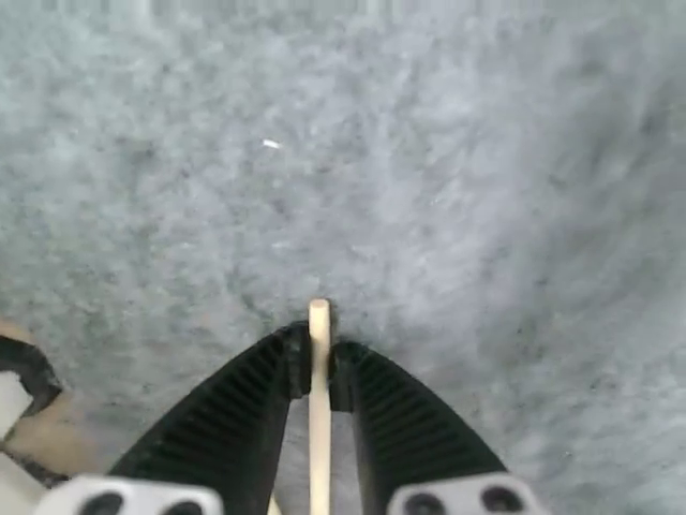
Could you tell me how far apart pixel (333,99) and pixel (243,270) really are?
About 4.8 cm.
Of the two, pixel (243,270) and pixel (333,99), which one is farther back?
Pixel (243,270).
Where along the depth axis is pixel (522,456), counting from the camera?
About 14.9 cm.
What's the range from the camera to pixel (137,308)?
About 13.0 cm.
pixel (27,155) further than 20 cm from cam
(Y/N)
N.
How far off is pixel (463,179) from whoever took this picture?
About 11.0 cm.
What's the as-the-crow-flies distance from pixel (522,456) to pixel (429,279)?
About 7.0 cm.
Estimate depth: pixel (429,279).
About 12.2 cm.
